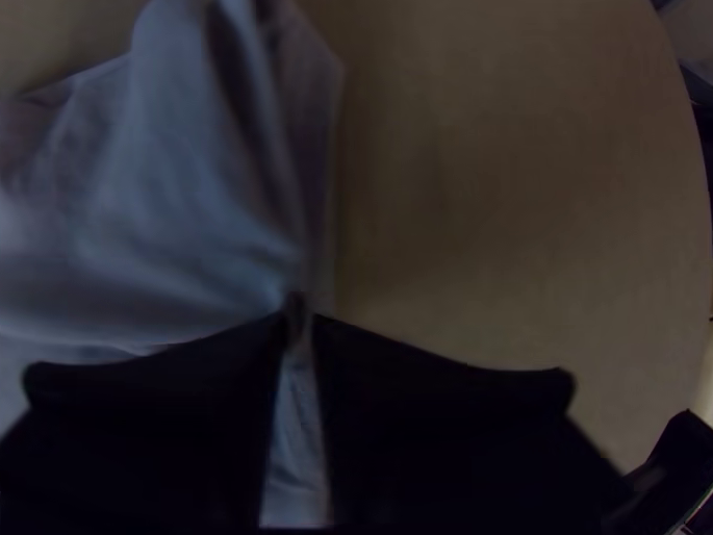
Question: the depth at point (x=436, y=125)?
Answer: 13.6 centimetres or so.

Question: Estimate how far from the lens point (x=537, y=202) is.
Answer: About 14.4 centimetres.

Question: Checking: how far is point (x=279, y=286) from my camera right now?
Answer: Point (x=279, y=286) sits about 11.5 centimetres away.

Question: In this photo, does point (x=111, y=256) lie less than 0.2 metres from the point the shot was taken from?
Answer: Yes

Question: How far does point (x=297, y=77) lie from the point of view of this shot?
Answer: 11.7 centimetres or so.

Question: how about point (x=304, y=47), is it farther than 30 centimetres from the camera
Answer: No

